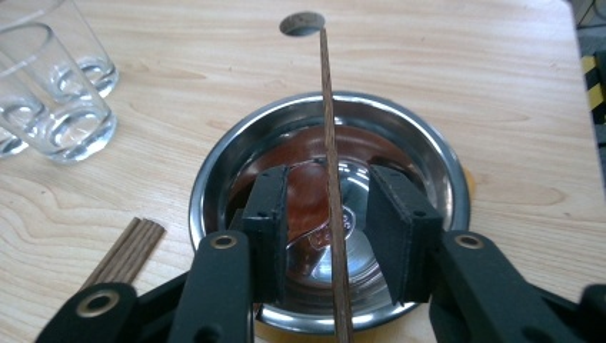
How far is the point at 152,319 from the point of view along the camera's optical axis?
0.201ft

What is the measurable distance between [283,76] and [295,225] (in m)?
0.161

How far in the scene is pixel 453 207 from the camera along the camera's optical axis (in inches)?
5.51

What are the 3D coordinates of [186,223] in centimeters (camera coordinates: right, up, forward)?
(-7.8, -3.6, 21.0)

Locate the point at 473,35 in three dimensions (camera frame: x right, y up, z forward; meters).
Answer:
(0.159, 0.126, 0.286)

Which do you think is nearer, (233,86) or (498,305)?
(498,305)

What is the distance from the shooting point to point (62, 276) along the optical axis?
0.655ft

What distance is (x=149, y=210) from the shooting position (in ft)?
0.722

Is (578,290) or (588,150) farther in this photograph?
(588,150)

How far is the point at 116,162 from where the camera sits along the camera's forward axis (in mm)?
252

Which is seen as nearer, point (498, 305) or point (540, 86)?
point (498, 305)

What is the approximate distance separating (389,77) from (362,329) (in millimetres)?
212

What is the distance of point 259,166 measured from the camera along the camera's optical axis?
0.194 m

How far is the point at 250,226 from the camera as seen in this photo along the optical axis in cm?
7.4

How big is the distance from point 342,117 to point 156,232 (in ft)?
0.467

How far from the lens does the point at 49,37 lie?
21.0 cm

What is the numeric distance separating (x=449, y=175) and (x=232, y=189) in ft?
0.380

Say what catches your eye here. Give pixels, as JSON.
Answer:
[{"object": "steel bowl", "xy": [329, 215]}, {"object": "single chopstick", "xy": [329, 165]}]
